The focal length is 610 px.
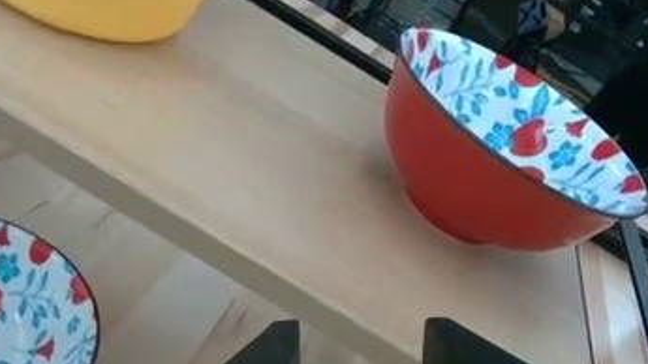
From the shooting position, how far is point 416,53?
0.881 ft

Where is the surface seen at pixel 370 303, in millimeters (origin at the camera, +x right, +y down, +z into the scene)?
(16, 41, 204)

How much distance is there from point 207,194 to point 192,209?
0.44 inches

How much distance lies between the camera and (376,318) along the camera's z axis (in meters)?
0.199

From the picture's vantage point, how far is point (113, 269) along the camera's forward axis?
0.355 m

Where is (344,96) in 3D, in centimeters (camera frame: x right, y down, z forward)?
(1.0, -4.3, 32.1)

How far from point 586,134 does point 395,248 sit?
0.386 ft

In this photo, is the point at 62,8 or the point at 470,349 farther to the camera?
the point at 62,8

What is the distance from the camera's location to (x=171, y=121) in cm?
23.1

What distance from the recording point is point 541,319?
0.245 meters

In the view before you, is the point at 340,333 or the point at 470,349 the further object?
the point at 340,333

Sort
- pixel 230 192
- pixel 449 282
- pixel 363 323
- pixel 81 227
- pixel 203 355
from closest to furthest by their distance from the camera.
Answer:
pixel 363 323 < pixel 230 192 < pixel 449 282 < pixel 203 355 < pixel 81 227

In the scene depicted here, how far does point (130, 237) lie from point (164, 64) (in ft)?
0.517

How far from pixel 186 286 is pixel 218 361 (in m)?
0.055

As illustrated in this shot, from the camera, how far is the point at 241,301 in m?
0.382

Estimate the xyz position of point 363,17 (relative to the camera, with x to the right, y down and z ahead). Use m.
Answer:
(0.172, -0.720, 2.788)

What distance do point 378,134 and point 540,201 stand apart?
0.109 metres

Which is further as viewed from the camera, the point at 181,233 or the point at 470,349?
the point at 181,233

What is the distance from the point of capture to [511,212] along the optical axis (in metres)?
0.220

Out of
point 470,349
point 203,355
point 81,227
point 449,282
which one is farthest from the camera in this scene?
point 81,227

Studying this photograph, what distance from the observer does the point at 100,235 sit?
370 millimetres

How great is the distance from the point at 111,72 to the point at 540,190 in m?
0.164

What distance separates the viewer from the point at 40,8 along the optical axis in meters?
0.235
